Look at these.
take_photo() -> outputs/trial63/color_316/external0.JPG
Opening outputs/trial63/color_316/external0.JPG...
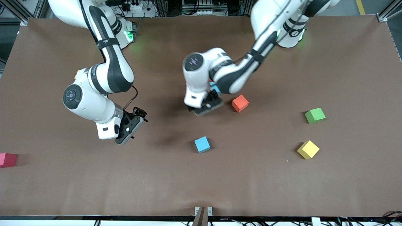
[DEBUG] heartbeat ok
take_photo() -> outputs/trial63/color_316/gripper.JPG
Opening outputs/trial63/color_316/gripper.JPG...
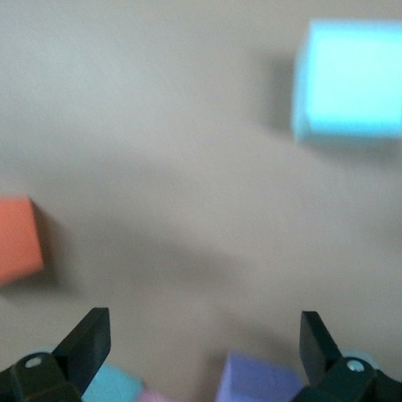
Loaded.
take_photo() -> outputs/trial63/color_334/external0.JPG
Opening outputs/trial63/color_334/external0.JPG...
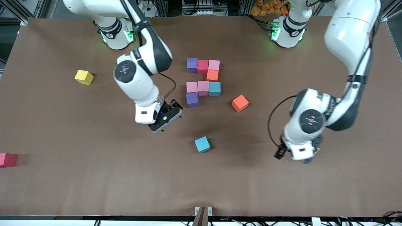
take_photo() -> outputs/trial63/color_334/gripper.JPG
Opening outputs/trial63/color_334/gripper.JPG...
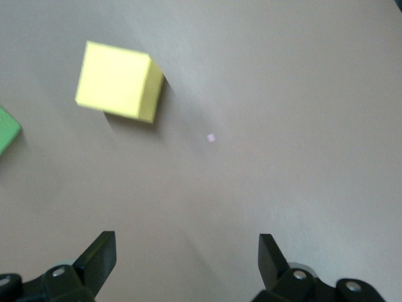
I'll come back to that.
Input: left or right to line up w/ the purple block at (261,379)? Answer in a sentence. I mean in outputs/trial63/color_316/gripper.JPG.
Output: The purple block at (261,379) is positioned to the gripper's right.
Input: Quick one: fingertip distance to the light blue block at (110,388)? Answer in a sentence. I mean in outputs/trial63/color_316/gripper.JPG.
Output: From the end effector fingertips to the light blue block at (110,388) it is 15.6 centimetres.
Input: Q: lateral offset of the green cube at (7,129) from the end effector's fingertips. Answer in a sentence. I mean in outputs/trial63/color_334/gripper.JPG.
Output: The sideways correction needed to align the end effector with the green cube at (7,129) is 22.5 centimetres to the left.
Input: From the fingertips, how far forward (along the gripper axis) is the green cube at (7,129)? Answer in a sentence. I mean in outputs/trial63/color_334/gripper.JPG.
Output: Looking down the gripper's axis, the fingertips are behind the green cube at (7,129) by 13.3 centimetres.
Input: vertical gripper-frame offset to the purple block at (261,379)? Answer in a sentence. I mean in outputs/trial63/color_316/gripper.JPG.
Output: Measured in the wrist cam image, the purple block at (261,379)'s vertical distance from the end effector's aim line is 7.6 centimetres down.
